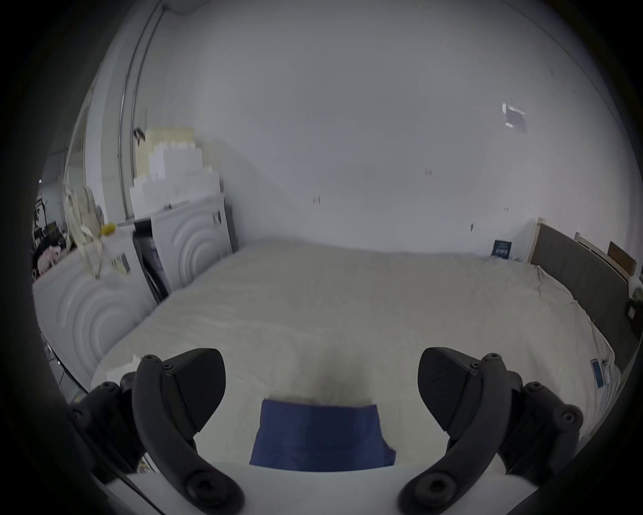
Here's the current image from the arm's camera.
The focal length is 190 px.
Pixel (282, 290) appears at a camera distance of 27.5 in.
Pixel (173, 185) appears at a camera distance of 28.4 in.
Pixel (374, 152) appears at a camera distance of 35.8 in.
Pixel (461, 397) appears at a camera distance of 1.9 in.
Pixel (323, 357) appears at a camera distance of 17.2 in.
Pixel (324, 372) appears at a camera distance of 15.7 in.
